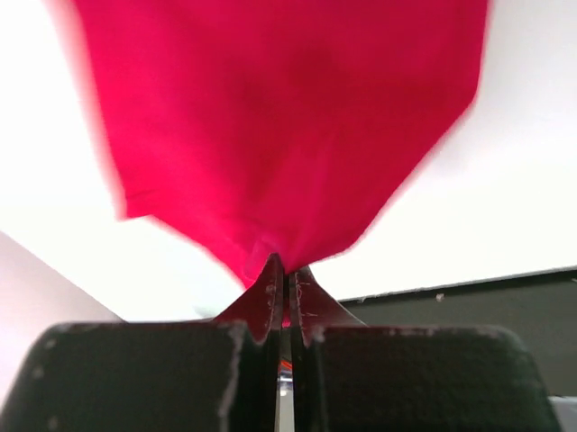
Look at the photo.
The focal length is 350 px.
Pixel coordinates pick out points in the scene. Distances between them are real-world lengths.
Operator: Between the spot at (101, 69) and the spot at (531, 283), what's the distance? Roughly is fine.
Robot: Somewhere around 11 in.
Operator: I want the one farther from the camera, the spot at (101, 69) or the spot at (375, 323).
Robot: The spot at (375, 323), I'd say.
Operator: I want to know how far the spot at (526, 142) is from the camera. Roughly is fine.
Robot: 6 in from the camera.
Operator: What depth does the camera see the spot at (531, 283) at? Roughly is fine.
Robot: Somewhere near 8 in.
Operator: Could you check which is nearer to the camera, the spot at (230, 49) or the spot at (132, 292)?
Robot: I'd say the spot at (230, 49).
Operator: Find the distance between the spot at (205, 143) and the spot at (526, 142). Roughly is fine.
Robot: It comes to 6 in.
